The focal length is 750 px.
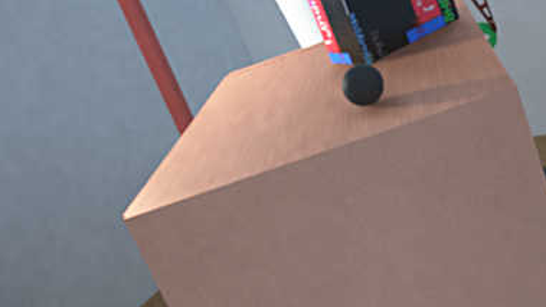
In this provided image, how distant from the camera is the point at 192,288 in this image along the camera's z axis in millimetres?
480

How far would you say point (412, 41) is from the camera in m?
0.596

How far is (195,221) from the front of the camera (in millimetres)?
464

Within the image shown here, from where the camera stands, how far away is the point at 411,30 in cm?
59.4

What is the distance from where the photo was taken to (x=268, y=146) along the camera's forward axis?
0.491 meters

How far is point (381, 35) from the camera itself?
1.917 ft

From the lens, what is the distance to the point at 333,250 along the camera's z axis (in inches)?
18.08

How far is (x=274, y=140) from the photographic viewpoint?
0.497 meters

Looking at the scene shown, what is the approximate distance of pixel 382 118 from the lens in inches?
17.72
